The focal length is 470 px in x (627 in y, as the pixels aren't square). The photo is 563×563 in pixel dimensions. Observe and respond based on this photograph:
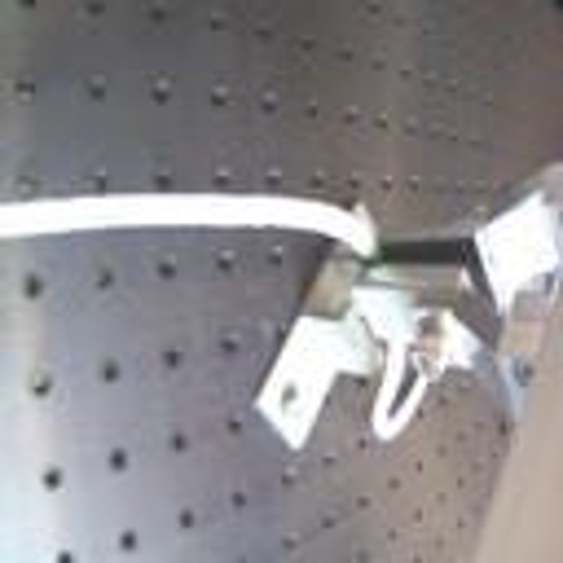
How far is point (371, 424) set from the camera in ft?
0.772

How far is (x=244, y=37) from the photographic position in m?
0.186

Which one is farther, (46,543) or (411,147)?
(411,147)

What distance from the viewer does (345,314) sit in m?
0.183

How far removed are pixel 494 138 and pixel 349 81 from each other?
0.516 feet

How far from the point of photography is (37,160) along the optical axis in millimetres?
139

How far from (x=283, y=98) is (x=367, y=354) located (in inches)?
3.54

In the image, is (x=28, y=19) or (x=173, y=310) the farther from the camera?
(x=173, y=310)

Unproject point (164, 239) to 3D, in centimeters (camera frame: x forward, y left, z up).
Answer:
(16.7, 4.1, 1.2)

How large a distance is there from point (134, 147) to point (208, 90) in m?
0.036

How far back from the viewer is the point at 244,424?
18.9 centimetres

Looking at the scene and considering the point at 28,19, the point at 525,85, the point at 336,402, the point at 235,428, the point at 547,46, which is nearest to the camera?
the point at 28,19

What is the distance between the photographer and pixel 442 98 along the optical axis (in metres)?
0.274

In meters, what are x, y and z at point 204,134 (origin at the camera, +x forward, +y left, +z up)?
(0.176, 0.029, 0.044)

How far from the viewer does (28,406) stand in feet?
0.451

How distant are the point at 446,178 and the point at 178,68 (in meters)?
0.179

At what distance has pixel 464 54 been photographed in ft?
0.963

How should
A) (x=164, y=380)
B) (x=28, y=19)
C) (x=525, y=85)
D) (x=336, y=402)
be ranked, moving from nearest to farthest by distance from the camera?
(x=28, y=19), (x=164, y=380), (x=336, y=402), (x=525, y=85)

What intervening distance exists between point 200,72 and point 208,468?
4.60 inches

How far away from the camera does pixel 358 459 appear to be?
23.0 cm

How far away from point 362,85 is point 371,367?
109 millimetres

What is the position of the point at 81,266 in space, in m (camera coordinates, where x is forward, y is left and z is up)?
(0.149, 0.066, 0.005)

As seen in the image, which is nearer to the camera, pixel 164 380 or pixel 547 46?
pixel 164 380
